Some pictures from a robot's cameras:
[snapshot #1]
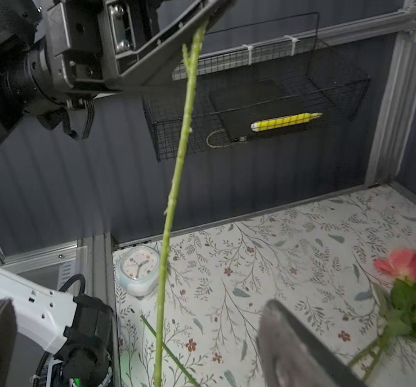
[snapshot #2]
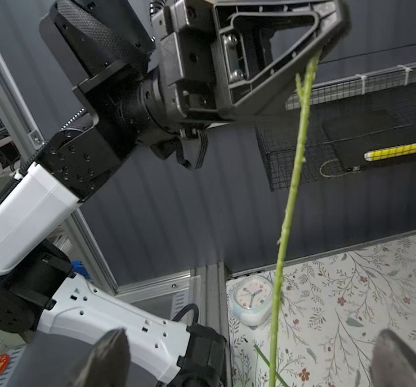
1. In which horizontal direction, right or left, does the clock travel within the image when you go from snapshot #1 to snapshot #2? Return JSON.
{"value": "right"}
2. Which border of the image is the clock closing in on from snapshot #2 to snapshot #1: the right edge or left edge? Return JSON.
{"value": "left edge"}
